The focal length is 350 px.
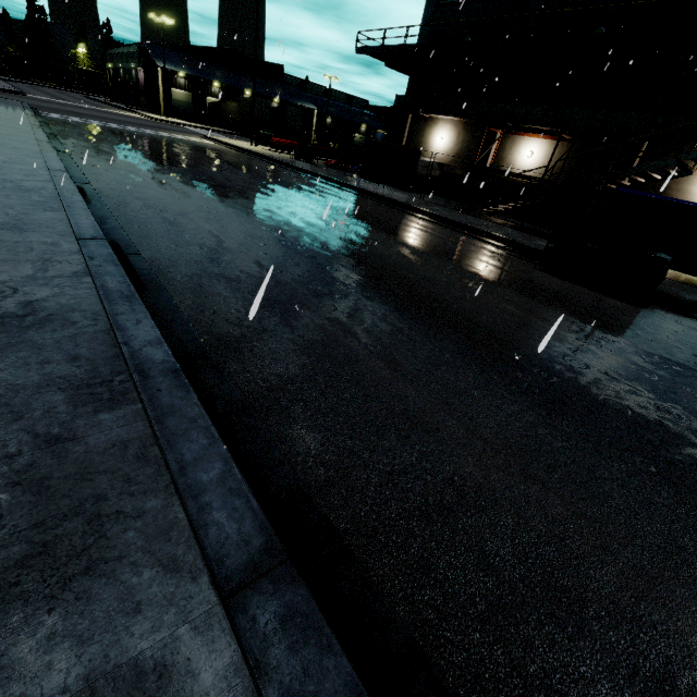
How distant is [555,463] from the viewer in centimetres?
304

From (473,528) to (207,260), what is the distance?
5.21 meters

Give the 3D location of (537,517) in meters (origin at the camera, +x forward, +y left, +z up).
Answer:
(2.51, -1.36, -1.22)

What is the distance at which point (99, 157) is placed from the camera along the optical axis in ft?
39.3

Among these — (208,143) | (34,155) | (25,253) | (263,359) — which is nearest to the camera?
(263,359)

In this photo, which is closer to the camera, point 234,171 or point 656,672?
point 656,672

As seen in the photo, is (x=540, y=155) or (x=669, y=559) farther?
(x=540, y=155)

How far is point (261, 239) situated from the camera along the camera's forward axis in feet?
23.7

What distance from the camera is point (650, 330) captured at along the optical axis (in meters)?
6.88

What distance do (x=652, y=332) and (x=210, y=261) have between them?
8297mm

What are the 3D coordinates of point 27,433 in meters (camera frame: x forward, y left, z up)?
(2.01, 1.85, -0.49)

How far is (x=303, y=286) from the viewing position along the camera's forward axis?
542 cm

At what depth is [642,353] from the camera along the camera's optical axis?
5.72m

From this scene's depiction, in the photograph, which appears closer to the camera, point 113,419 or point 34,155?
point 113,419

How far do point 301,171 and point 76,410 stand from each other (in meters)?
20.7

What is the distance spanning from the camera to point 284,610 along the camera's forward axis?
1.49 m

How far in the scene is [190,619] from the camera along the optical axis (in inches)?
56.1

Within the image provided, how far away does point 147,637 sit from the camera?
1.35 metres

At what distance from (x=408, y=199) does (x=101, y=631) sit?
1751 cm

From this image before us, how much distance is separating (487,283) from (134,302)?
21.8 feet

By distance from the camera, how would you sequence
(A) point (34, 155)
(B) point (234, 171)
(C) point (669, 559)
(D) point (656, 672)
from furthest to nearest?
(B) point (234, 171) → (A) point (34, 155) → (C) point (669, 559) → (D) point (656, 672)

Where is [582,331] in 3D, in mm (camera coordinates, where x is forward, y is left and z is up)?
(6074, -4072, 294)

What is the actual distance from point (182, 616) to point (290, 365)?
91.4 inches
